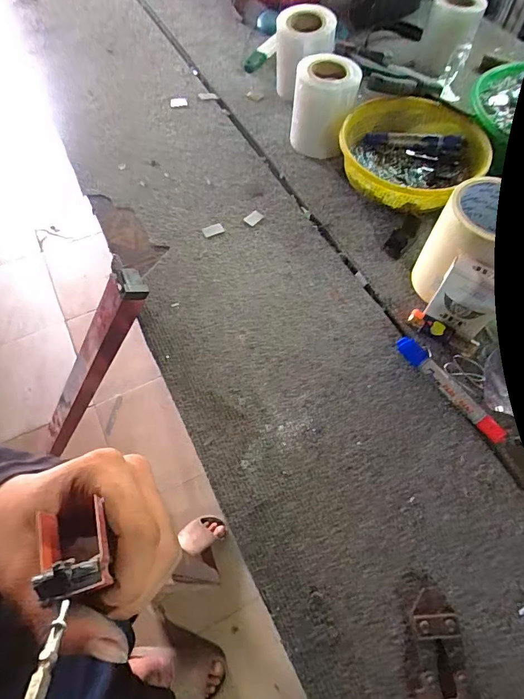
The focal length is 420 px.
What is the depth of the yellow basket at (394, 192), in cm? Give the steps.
Opposite edges: (339, 149), (492, 149)
True span across the view ≈ 21.1 cm
Apparent span = 492 - 339 = 153 px
Depth = focal length × true span / apparent span = 420 × 21.1 / 153 = 57.9 cm
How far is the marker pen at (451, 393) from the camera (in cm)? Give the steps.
Opposite edges: (399, 339), (505, 440)
True span across the view ≈ 15.1 cm
Apparent span = √((505 - 399)² + (440 - 339)²) = 146 px
Depth = focal length × true span / apparent span = 420 × 15.1 / 146 = 43.4 cm
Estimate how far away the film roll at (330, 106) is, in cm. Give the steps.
Opposite edges: (334, 54), (308, 157)
True span across the view ≈ 15.3 cm
Apparent span = √((334 - 308)² + (157 - 54)²) = 106 px
Depth = focal length × true span / apparent span = 420 × 15.3 / 106 = 60.6 cm
